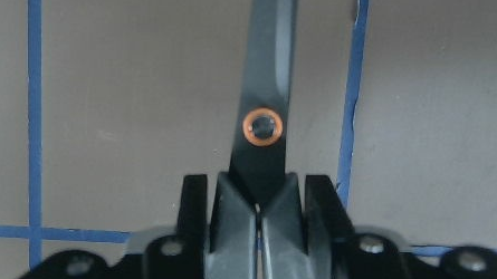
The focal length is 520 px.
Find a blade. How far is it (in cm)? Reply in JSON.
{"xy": [258, 157], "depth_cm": 13.9}
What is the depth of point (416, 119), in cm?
39.9
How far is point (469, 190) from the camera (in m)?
0.409
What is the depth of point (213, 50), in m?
0.387
